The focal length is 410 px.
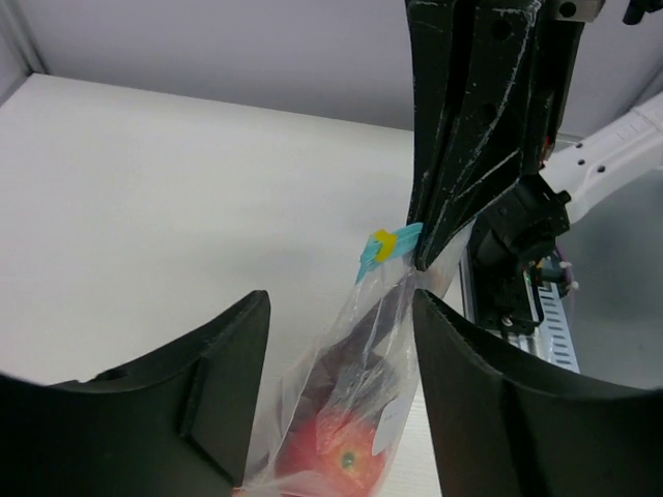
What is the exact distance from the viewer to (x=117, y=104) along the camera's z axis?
2.119 feet

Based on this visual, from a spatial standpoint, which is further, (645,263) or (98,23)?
(98,23)

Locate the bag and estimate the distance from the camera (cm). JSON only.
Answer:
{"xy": [357, 383], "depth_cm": 22.0}

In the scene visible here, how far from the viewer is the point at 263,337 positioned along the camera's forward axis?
0.14m

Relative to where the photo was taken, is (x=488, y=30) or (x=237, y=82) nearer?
(x=488, y=30)

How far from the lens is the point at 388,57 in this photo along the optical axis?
64.2cm

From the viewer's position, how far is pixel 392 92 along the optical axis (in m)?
0.69

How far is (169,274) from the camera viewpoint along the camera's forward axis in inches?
18.83

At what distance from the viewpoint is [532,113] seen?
19.3 centimetres

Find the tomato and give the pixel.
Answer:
(337, 456)

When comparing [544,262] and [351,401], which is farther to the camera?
[544,262]

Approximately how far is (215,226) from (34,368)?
0.799ft

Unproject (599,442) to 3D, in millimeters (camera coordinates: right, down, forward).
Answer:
(30, 22, 46)

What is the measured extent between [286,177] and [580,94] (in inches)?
20.68

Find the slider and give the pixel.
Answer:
(385, 243)

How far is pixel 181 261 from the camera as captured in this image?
0.49 m

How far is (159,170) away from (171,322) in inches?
9.54

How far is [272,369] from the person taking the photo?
0.43 m

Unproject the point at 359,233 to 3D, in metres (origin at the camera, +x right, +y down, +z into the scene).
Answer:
(0.031, -0.021, 0.548)

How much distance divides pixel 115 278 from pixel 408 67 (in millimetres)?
530
